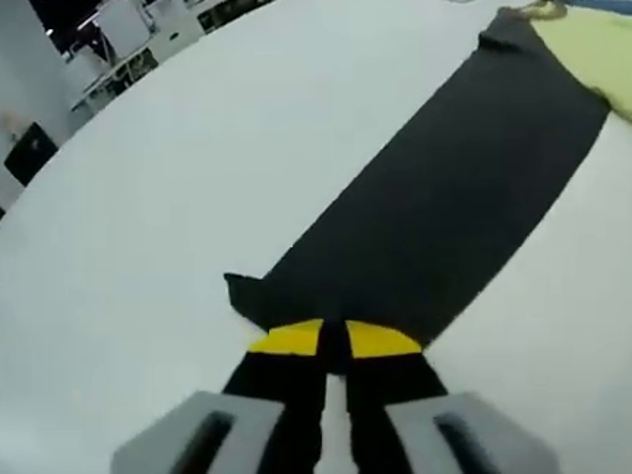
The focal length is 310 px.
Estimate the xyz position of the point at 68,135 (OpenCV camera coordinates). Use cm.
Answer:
(-185.8, -66.0, 164.6)

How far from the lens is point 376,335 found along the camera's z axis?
107mm

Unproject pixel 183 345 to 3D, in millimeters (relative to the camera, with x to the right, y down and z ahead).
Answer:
(-84, 72, 176)

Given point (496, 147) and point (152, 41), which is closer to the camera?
point (496, 147)

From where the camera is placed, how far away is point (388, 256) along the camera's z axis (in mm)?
161

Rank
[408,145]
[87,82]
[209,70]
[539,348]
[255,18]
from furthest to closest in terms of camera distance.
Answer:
[87,82], [255,18], [209,70], [408,145], [539,348]

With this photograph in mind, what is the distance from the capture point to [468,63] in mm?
229

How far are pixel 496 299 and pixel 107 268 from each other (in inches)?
12.42

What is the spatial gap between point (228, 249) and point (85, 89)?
233.1 cm

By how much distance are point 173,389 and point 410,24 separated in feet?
1.493

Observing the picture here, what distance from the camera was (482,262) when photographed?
0.456ft

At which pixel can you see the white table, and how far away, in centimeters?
(141, 215), 27.8 centimeters

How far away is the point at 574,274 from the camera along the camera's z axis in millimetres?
114

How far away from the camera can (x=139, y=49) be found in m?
1.532

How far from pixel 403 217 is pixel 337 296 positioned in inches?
2.28

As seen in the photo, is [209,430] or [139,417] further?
[139,417]

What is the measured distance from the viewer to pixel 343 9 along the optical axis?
44.0 centimetres

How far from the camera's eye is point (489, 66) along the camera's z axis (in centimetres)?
21.5

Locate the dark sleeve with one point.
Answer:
(433, 193)

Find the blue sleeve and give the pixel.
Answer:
(631, 6)
